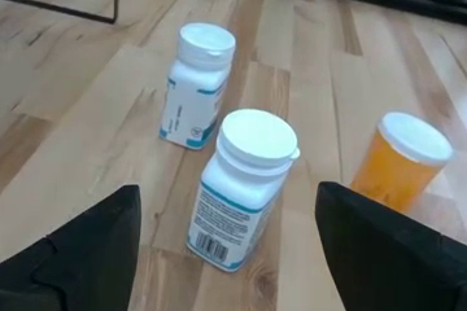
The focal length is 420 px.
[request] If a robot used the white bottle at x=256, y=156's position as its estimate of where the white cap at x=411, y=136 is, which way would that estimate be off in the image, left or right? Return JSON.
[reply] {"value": "left"}
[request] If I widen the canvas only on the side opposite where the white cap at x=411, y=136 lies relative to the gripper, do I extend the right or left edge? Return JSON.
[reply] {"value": "left"}
